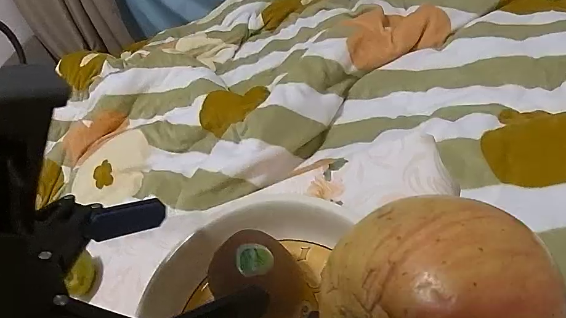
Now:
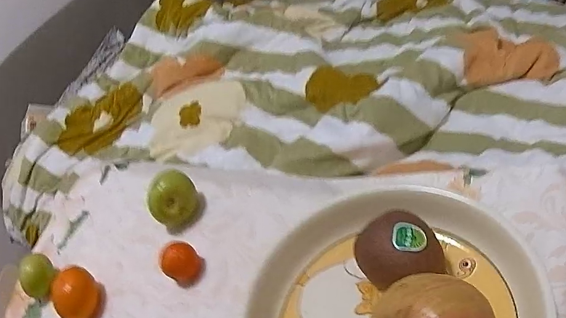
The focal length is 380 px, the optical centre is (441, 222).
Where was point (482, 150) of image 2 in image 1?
[377, 134]
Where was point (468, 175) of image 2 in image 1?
[328, 170]
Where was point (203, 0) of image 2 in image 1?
[99, 55]
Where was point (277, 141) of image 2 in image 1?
[182, 179]
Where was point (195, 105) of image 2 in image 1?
[105, 163]
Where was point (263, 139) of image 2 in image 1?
[171, 180]
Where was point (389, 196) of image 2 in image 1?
[240, 216]
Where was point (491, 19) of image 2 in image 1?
out of view
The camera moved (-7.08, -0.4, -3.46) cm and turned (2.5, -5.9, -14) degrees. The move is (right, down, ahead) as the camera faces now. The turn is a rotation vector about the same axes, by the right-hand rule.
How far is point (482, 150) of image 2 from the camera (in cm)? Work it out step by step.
In image 1: (377, 134)
Lens distortion: small
Corrected for the turn = (377, 134) rotated by (-2.5, 5.9, 14) degrees = (437, 144)
Parallax in x = 437 - 482 = -45 px
Pixels from centre = 437 - 441 = -4 px
Depth = (focal length × move right - pixels from centre × move ahead) / parallax = (380 × (-7.08) - (-4) × (-3.46)) / (-45) = (-2690.4 - 13.84) / (-45) = -2704.24 / (-45) = 60.1 cm
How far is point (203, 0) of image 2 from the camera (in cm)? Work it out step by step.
In image 1: (99, 55)
Lens distortion: too large to triangulate
Depth by eye ≈ 83.6 cm
